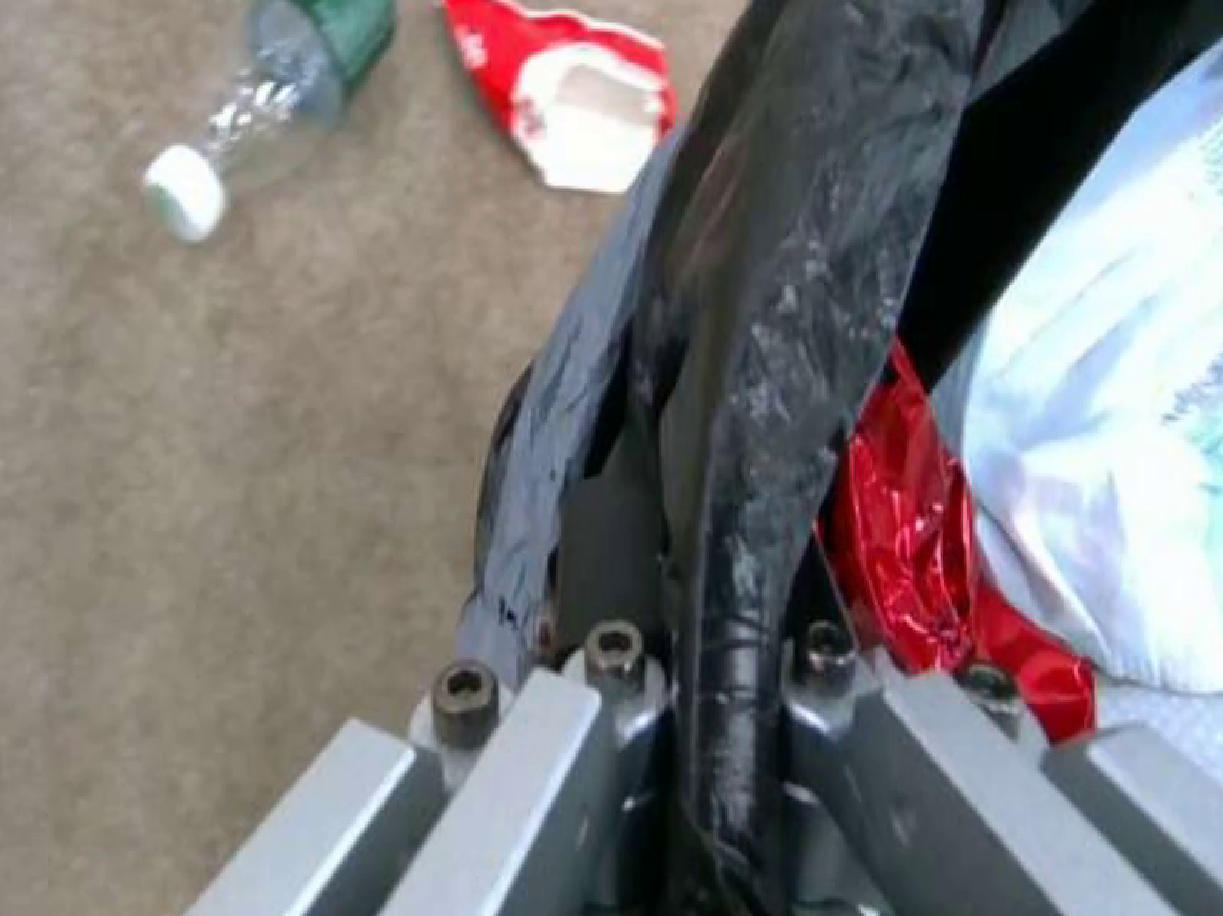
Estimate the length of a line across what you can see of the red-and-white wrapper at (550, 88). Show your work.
Real span ≈ 10.4 cm
Opposite edges: (531, 165), (570, 11)
Span in pixels = sqrt((570 - 531)^2 + (165 - 11)^2) = 159 px
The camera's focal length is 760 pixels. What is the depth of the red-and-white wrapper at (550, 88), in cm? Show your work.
Depth = focal length * real span / span in pixels = 760 * 10.4 / 159 = 49.7 cm
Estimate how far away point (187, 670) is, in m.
0.341
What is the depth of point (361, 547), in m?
0.394
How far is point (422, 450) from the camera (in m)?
0.423
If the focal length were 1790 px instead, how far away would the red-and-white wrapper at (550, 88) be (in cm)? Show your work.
Depth = focal length * real span / span in pixels = 1790 * 10.4 / 159 = 117.1 cm
